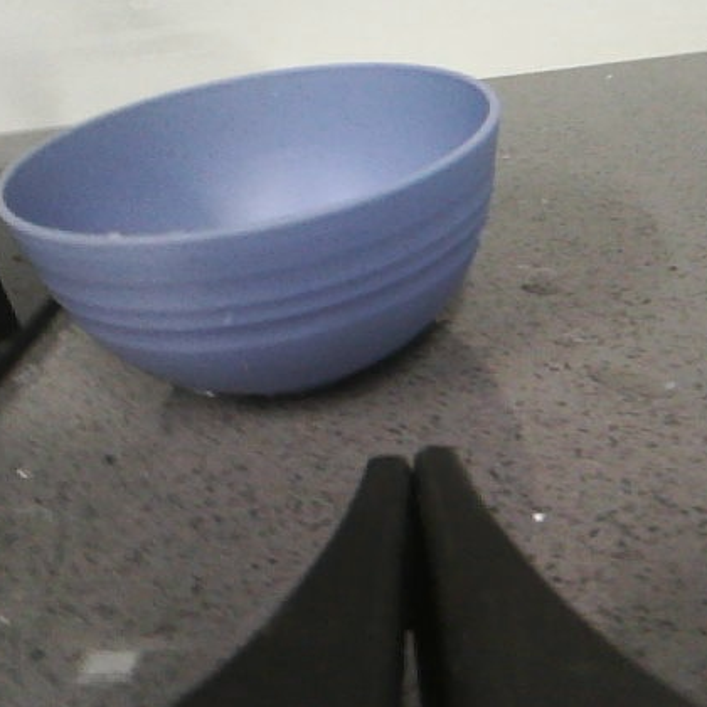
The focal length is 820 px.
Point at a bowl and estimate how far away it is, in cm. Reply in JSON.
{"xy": [253, 234], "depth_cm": 18.3}
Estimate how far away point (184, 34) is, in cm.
55.2
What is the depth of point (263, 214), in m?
0.319
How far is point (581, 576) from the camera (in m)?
0.181
